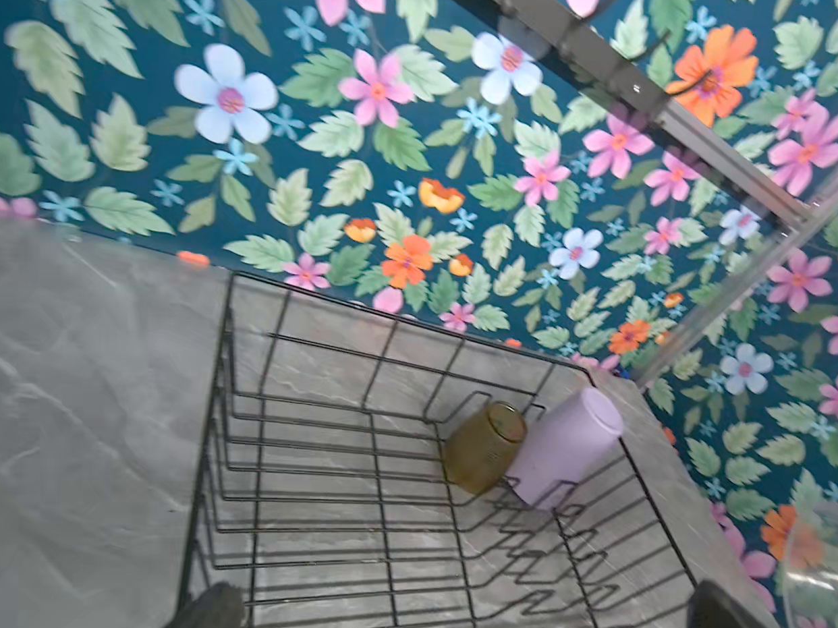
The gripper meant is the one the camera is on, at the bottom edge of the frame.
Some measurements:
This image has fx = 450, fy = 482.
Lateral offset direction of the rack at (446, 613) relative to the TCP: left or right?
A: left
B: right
A: left
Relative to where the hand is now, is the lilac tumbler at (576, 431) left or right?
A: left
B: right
B: right
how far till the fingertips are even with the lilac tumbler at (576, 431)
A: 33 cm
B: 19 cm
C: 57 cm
A: 33 cm
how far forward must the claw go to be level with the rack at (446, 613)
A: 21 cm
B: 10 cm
A: 21 cm
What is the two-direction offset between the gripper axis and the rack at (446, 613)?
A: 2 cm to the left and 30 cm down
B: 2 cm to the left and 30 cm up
A: 2 cm to the left and 30 cm down
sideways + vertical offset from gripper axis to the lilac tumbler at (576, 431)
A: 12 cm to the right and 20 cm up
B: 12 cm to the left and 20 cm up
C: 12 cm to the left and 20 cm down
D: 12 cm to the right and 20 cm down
D: 12 cm to the right and 20 cm down
